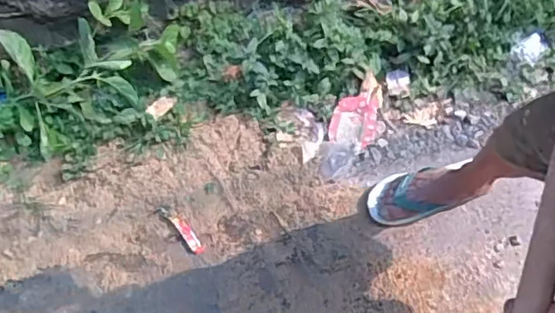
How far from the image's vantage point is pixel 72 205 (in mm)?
1260

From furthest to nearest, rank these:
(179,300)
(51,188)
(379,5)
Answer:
1. (379,5)
2. (51,188)
3. (179,300)

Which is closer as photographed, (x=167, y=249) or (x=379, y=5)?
(x=167, y=249)

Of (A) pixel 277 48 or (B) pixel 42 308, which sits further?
(A) pixel 277 48

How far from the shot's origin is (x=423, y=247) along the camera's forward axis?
3.778 feet

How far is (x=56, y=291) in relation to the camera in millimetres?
1141

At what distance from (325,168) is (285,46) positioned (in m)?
0.308

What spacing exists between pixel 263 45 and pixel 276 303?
24.50 inches

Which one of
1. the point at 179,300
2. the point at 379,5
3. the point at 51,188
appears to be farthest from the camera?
the point at 379,5

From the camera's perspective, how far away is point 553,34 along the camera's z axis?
1.400 metres

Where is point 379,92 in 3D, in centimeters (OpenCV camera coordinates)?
(24.8, -15.5, 136.6)

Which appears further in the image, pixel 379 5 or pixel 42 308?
pixel 379 5

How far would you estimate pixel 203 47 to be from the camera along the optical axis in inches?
53.35

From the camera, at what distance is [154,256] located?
1177mm

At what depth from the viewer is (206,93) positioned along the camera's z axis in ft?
4.453

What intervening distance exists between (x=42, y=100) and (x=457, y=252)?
95.8cm

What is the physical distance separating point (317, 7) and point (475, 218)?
64.5cm

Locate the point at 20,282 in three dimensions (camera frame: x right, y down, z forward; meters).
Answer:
(-0.535, 0.262, 1.169)

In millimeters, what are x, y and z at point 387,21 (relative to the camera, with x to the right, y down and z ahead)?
(276, -338, 1405)

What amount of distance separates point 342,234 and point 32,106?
2.497ft

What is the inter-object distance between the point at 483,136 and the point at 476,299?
1.326 ft

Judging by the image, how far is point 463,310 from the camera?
108.2 centimetres

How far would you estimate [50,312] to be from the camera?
1.119m
